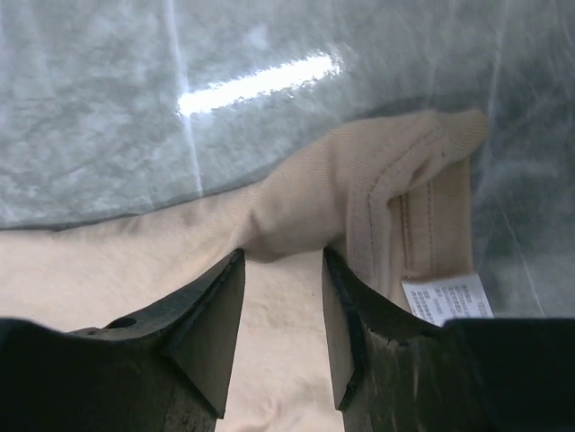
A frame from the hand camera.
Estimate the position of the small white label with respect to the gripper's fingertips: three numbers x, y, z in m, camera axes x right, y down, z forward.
(0.064, 0.017, -0.008)
